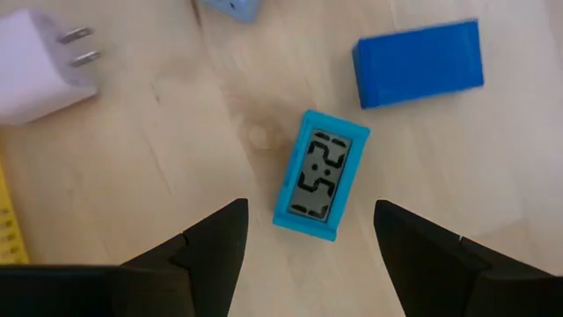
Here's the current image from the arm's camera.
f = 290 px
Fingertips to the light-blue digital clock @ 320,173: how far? roughly 4.6 cm
